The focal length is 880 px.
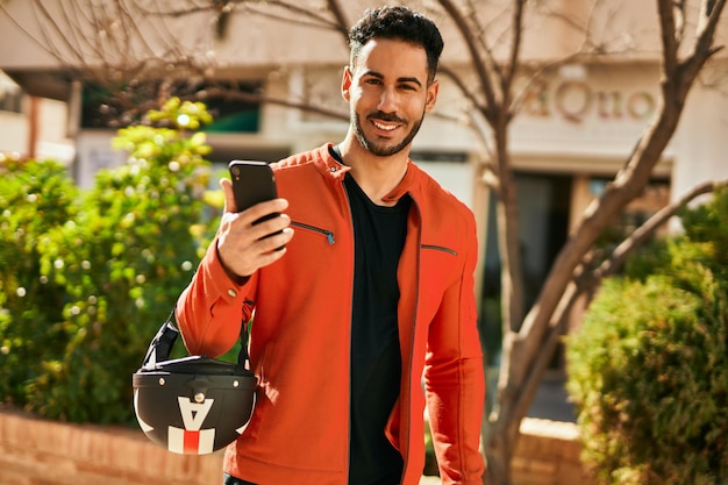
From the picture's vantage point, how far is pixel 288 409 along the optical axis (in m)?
2.20

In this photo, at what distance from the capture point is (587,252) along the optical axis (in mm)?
4648

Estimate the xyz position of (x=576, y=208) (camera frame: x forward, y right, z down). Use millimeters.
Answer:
(9938, 2404, -382)

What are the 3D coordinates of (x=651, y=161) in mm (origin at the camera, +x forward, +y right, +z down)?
(4176, 1370, -387)

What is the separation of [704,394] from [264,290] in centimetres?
234

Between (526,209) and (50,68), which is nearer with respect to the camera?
(526,209)

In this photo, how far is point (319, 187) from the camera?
233 centimetres

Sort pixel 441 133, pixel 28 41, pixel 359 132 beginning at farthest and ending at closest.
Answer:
1. pixel 28 41
2. pixel 441 133
3. pixel 359 132

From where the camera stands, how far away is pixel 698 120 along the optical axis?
855cm

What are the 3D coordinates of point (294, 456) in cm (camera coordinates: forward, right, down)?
(219, -17, 53)

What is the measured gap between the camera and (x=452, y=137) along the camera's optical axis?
9938 millimetres

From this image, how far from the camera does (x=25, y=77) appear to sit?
1290cm

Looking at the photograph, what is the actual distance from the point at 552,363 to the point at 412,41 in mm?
8856

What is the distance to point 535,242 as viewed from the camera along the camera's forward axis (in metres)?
10.4

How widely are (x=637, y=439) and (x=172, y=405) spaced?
2.48m

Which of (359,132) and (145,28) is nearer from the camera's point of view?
(359,132)

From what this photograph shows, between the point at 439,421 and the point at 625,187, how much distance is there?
2179 millimetres

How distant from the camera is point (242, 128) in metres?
11.7

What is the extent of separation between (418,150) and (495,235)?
4.52 feet

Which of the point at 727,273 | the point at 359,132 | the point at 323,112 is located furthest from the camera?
the point at 323,112

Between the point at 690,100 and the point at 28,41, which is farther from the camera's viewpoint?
the point at 28,41

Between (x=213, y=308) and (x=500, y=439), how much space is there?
9.02 feet

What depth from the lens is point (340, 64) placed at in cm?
998
